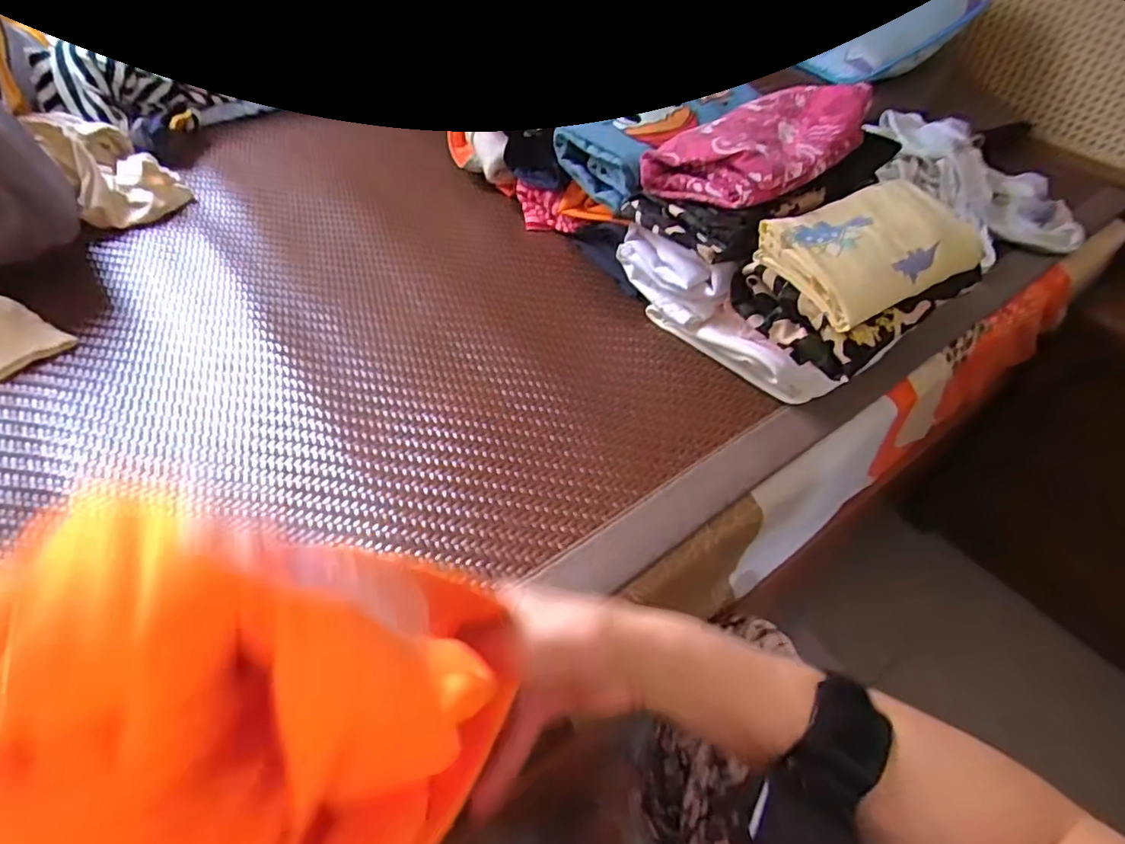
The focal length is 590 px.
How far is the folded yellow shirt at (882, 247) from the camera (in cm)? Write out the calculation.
Opposite edges: (801, 312), (972, 226)
Real size ≈ 16.0 cm
Size in the image = √((972 − 801)² + (312 − 226)²) = 191 px
Depth = focal length × real size ÷ size in the image = 590 × 16.0 ÷ 191 = 49.4 cm
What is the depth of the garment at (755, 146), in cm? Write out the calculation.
Opposite edges: (644, 192), (873, 89)
Real size ≈ 22.8 cm
Size in the image = √((873 − 644)² + (192 − 89)²) = 251 px
Depth = focal length × real size ÷ size in the image = 590 × 22.8 ÷ 251 = 53.6 cm
